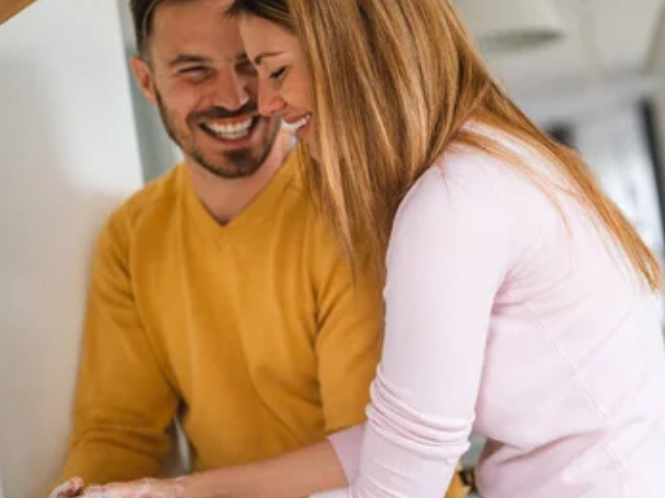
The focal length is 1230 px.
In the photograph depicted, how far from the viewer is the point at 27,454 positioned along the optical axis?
4.78 ft

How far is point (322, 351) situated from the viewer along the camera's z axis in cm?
131

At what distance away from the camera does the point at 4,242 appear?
147cm

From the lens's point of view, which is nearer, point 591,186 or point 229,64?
point 591,186

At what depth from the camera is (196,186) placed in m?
1.48

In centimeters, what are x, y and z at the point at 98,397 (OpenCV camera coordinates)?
(-27, 17, 146)

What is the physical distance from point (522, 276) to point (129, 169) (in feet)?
2.21

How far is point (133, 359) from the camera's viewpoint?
4.79 ft

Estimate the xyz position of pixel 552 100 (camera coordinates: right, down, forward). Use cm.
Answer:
(171, -115, 942)

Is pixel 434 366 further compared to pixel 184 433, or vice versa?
pixel 184 433

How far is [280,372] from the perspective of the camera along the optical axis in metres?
1.36

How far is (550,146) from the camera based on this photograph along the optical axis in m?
1.14

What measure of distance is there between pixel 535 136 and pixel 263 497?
0.45 metres

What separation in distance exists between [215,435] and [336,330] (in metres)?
0.22

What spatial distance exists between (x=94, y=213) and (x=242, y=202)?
21 centimetres

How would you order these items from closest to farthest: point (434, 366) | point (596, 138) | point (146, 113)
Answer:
point (434, 366) < point (146, 113) < point (596, 138)

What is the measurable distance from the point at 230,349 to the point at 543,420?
0.43m

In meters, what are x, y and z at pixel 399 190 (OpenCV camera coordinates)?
(0.06, -0.05, 1.14)

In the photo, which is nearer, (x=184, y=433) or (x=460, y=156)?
(x=460, y=156)

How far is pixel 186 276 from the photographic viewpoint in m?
1.43

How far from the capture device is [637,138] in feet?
31.6

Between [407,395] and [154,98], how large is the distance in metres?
0.63

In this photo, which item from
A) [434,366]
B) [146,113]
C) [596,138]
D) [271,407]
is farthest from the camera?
[596,138]
